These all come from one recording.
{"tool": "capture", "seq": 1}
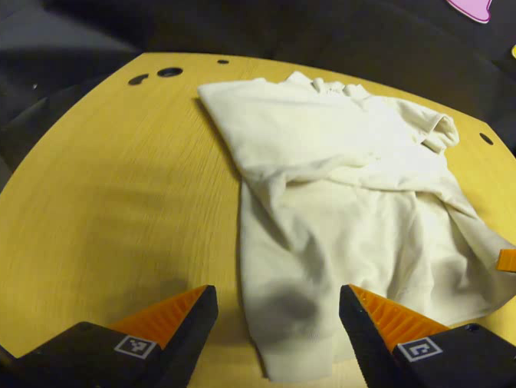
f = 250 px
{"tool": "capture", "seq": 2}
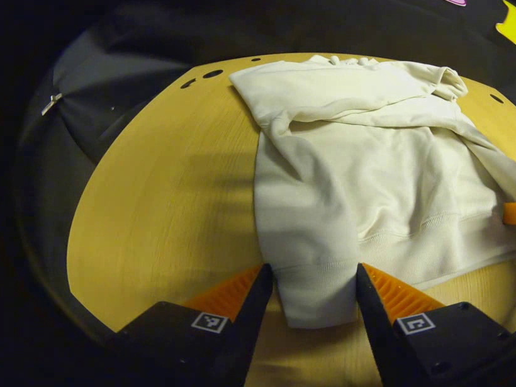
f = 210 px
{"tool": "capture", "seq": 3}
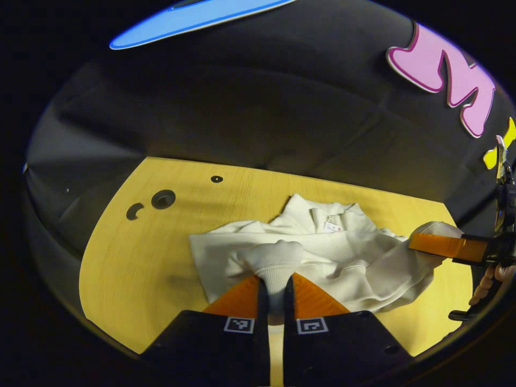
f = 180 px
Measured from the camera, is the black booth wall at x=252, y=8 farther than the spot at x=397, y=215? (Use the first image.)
Yes.
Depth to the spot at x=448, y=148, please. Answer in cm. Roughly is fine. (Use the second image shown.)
15
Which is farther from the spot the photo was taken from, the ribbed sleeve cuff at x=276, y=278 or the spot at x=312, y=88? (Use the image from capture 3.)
spot at x=312, y=88
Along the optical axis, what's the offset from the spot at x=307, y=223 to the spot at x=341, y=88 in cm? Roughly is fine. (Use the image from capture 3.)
-13
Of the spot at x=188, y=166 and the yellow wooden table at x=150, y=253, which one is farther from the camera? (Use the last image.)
spot at x=188, y=166
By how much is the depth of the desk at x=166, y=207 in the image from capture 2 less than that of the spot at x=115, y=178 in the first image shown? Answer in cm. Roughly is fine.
4
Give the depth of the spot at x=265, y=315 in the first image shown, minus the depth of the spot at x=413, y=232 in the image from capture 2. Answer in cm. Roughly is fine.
5
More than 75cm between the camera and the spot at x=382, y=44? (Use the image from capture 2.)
No.
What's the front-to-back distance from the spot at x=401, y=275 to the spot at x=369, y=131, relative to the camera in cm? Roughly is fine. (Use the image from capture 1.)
12
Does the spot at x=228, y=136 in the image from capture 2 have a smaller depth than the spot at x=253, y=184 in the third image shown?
Yes.
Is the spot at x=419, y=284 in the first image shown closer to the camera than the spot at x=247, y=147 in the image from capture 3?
Yes.
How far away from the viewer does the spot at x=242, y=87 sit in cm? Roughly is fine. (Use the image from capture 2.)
28
